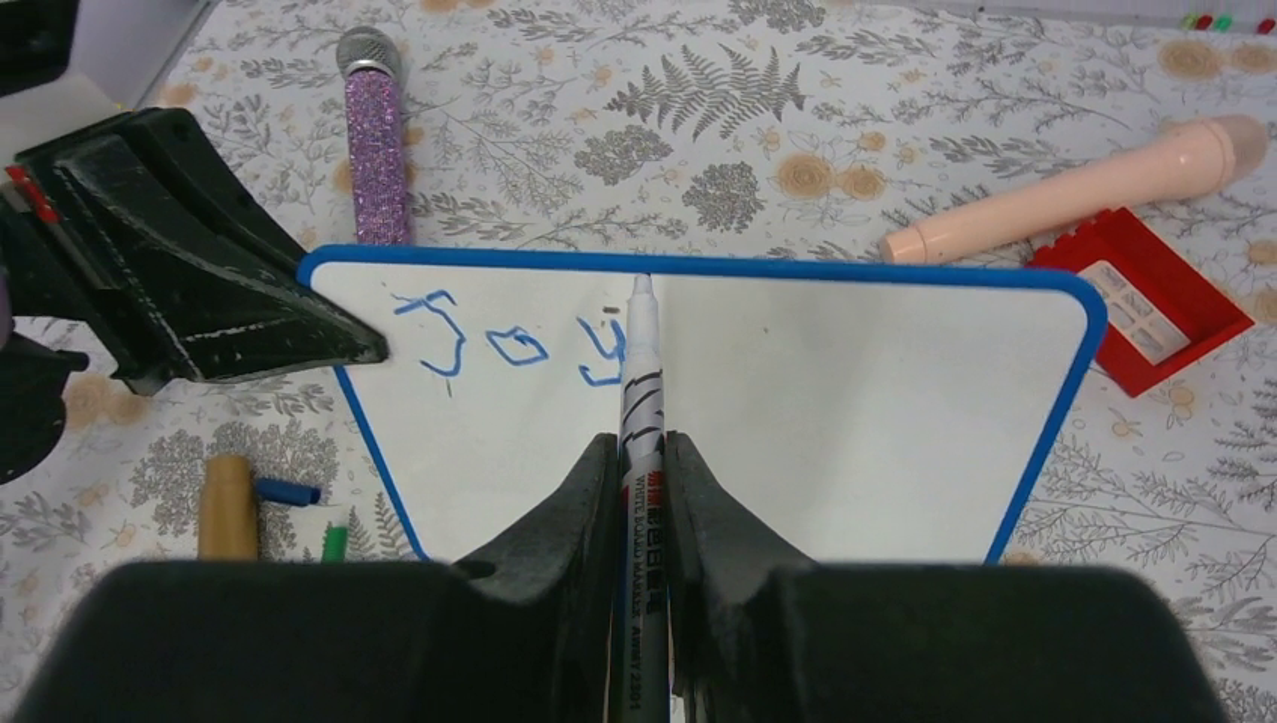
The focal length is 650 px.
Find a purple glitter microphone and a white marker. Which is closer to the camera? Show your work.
Purple glitter microphone: at (378, 143), depth ≈ 49.1 cm
White marker: at (642, 377), depth ≈ 15.1 cm
Compare the depths: 15.1 < 49.1
Answer: white marker
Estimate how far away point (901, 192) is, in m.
0.457
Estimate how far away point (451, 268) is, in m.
0.246
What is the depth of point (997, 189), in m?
0.449
